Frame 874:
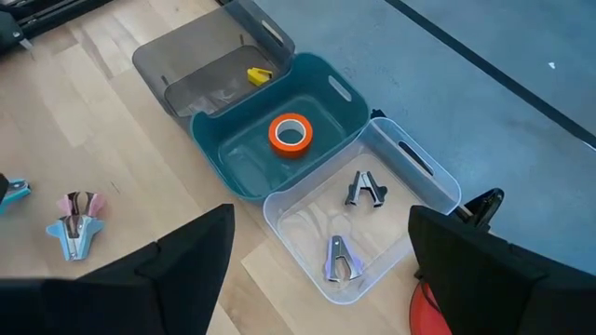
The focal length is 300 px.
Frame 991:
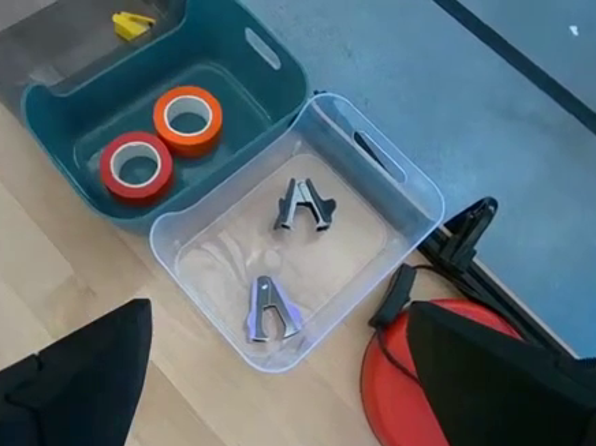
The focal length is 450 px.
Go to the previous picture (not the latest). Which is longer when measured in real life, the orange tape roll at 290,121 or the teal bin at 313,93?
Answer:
The teal bin
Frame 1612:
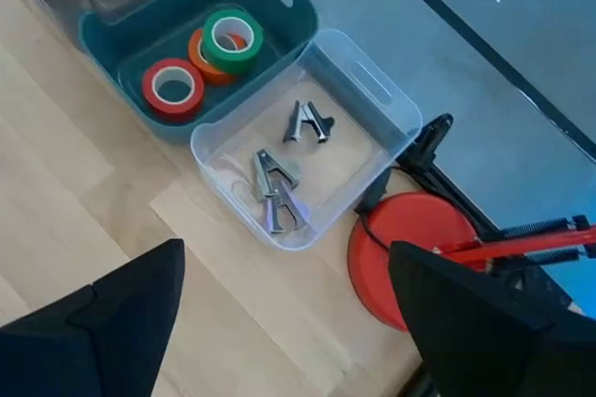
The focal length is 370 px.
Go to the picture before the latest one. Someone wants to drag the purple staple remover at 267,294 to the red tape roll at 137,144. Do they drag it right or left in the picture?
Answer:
Left
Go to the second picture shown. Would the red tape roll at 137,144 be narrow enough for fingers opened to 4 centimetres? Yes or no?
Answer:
No
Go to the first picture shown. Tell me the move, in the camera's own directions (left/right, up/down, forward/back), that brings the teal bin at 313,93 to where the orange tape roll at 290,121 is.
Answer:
3.4 centimetres to the left, then 4.7 centimetres down, then 2.7 centimetres back
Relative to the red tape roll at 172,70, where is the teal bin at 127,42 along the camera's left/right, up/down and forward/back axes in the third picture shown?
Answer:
4.7 centimetres to the left, then 2.8 centimetres up, then 0.3 centimetres back
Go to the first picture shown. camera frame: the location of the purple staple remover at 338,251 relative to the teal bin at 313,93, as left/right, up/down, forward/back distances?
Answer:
2.6 centimetres to the right, then 21.7 centimetres down, then 8.7 centimetres back
